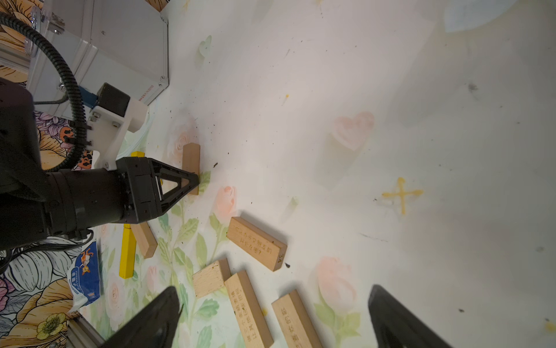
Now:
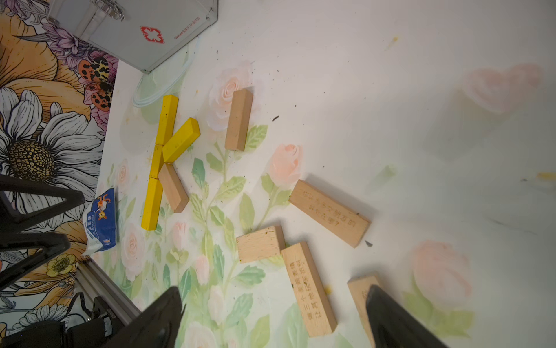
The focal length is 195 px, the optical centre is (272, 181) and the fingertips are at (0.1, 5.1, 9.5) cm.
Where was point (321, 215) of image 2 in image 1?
[249, 246]
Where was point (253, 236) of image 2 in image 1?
[204, 271]
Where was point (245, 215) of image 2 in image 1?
[200, 252]
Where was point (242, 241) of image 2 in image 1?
[196, 277]
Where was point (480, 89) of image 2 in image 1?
[341, 132]
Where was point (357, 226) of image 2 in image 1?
[273, 252]
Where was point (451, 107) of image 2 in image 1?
[326, 147]
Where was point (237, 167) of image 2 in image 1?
[191, 210]
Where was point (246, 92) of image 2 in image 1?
[193, 144]
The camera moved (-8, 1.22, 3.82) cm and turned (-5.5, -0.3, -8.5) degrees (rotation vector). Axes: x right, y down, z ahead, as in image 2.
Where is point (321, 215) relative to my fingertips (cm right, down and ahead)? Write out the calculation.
Match in image 1: (249, 246)
Lens distortion: small
Corrected for the turn = (249, 246) rotated by (5.5, 0.3, 8.5) degrees = (243, 222)
Parallax in x = 243 - 321 = -78 px
Pixels from centre = 243 - 272 = -29 px
Depth = (focal length · move right - pixels from centre · move ahead) / parallax = (195 · (-8) - (-29) · 3.82) / (-78) = (-1560 - (-110.78)) / (-78) = -1449.22 / (-78) = 18.6 cm
Right of the camera ≈ 4.7 cm
Down from the camera ≈ 3.0 cm
Offset = (right, down, depth) - fingertips = (4.7, 3.0, 18.6) - (0.1, 5.1, 9.5) = (4.6, -2.1, 9.1) cm
Would closing now pinch that exact spot? no
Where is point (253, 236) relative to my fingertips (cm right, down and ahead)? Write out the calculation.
Match in image 1: (204, 271)
Lens distortion: small
Corrected for the turn = (204, 271) rotated by (5.5, 0.3, 8.5) degrees = (197, 239)
Parallax in x = 197 - 253 = -56 px
Pixels from centre = 197 - 272 = -75 px
Depth = (focal length · move right - pixels from centre · move ahead) / parallax = (195 · (-8) - (-75) · 3.82) / (-56) = (-1560 - (-286.5)) / (-56) = -1273.5 / (-56) = 22.7 cm
Right of the camera ≈ -2.2 cm
Down from the camera ≈ 5.9 cm
Offset = (right, down, depth) - fingertips = (-2.2, 5.9, 22.7) - (0.1, 5.1, 9.5) = (-2.3, 0.8, 13.2) cm
Would closing now pinch that exact spot? no
